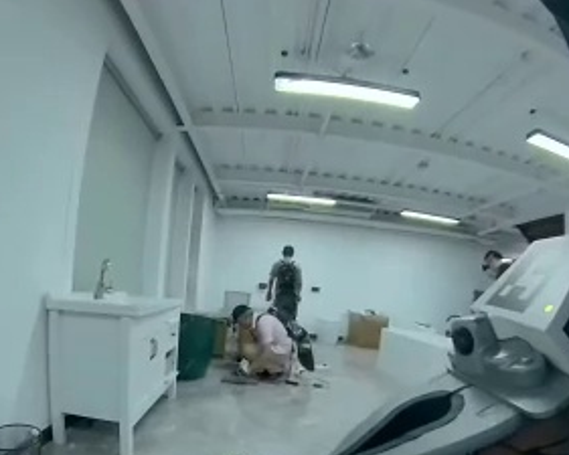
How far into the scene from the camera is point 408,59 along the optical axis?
258.6 centimetres

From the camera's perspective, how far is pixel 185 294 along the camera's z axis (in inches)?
161.11

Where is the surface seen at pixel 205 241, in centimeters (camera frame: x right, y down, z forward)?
(-129.2, 20.4, 498.7)

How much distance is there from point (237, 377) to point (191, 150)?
119.46 inches

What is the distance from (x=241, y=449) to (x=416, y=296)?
4.684 meters

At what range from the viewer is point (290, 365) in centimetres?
300.9

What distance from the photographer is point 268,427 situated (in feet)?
6.066

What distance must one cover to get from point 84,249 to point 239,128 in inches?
89.25

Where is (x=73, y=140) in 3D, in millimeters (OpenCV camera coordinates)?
(-1238, -604, 1656)

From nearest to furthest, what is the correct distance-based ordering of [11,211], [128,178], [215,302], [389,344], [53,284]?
[11,211] < [53,284] < [128,178] < [389,344] < [215,302]

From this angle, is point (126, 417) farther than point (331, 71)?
No

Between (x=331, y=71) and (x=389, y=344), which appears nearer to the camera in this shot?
(x=331, y=71)

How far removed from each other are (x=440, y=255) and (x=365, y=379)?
3.182 meters

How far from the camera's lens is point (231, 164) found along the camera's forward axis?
5064 mm

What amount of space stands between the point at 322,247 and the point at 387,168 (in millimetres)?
1677

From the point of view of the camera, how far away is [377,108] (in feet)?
11.010

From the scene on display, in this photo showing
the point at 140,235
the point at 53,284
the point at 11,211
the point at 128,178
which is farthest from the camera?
the point at 140,235

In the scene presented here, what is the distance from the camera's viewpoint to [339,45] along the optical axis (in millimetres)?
2575

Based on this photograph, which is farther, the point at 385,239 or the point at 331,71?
the point at 385,239

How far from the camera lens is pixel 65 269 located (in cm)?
154.0

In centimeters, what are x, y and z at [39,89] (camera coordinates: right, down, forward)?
(-119.7, -80.0, 130.5)

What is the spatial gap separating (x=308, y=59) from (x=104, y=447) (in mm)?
3367

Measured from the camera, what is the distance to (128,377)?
4.234 feet
